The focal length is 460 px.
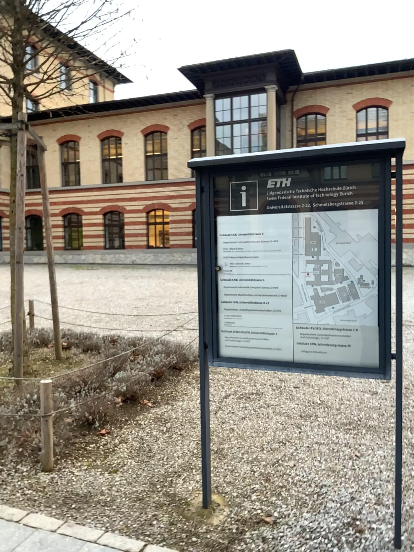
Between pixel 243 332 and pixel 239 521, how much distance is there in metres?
1.03

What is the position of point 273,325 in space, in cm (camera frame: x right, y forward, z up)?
(37, 250, -30)

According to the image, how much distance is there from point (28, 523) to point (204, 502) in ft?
3.13

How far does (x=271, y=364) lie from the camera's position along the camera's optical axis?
2461mm

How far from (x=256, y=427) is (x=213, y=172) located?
2.12 meters

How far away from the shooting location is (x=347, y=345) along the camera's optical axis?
2375 mm

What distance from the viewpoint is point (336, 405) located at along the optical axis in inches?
162

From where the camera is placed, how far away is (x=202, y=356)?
101 inches

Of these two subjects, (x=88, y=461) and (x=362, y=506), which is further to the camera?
(x=88, y=461)

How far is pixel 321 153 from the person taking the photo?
224 cm

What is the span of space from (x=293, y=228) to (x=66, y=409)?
2.31m

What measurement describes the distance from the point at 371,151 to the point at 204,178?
0.87 m

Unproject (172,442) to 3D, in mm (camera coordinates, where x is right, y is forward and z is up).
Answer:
(-249, 3418, -1276)

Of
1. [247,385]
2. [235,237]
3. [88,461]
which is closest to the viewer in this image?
[235,237]

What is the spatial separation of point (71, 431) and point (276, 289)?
209 centimetres

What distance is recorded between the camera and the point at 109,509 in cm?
261

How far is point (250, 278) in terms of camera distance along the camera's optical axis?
2.53m

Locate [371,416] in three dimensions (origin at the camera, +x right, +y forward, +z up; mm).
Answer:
(1392, 3893, -1235)

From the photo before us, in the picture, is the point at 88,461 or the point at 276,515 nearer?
the point at 276,515

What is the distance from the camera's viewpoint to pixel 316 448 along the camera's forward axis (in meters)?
3.31

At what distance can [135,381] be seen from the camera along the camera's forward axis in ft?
14.4

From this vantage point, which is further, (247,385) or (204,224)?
(247,385)

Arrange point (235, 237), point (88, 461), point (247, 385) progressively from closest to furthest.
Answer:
point (235, 237), point (88, 461), point (247, 385)
